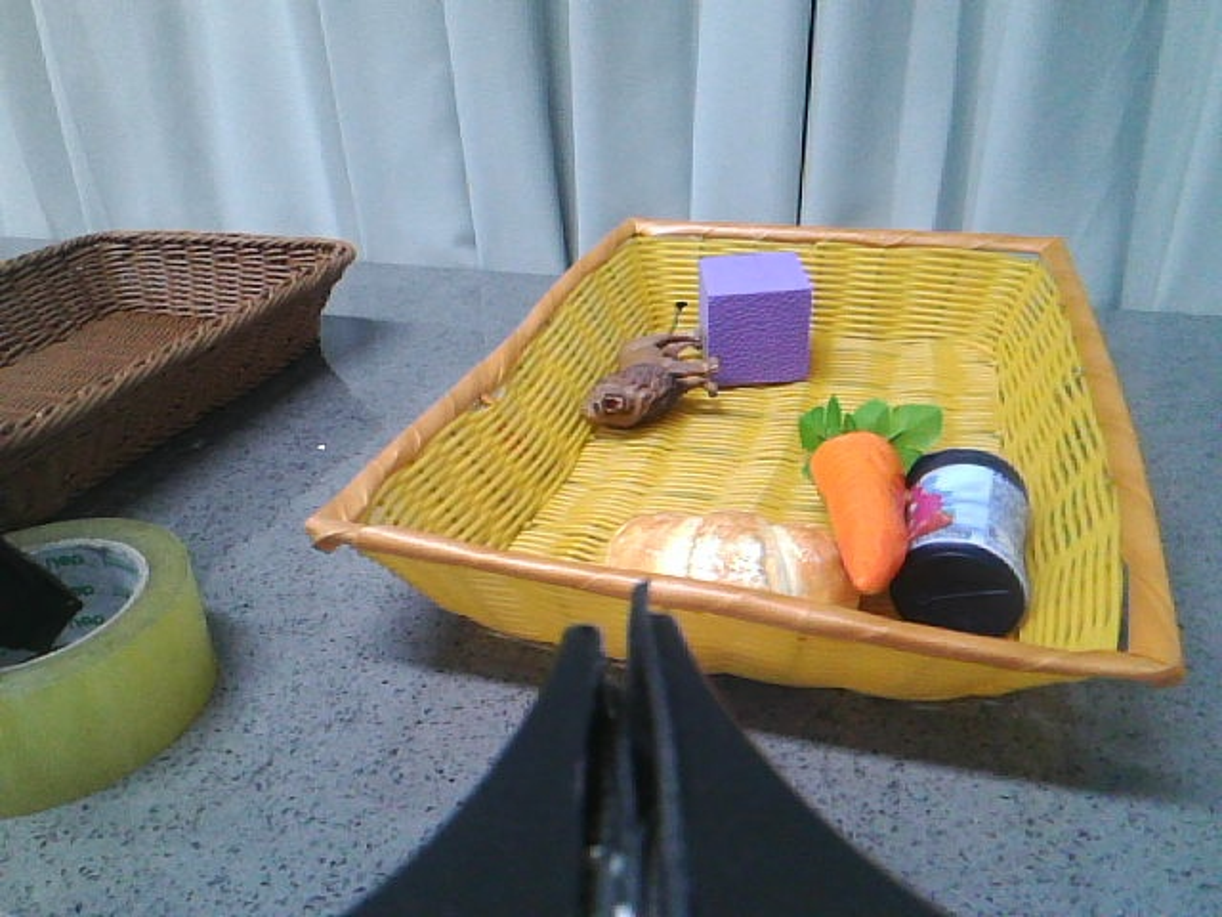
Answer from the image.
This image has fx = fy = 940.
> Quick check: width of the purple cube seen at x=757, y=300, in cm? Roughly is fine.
6 cm
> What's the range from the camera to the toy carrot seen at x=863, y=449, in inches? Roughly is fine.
16 in
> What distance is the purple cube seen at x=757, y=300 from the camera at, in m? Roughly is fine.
0.54 m
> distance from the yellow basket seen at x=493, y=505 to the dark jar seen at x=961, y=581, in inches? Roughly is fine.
8 in
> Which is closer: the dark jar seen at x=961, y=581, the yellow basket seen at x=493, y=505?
the dark jar
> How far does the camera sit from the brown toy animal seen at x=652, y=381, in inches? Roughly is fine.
20 in
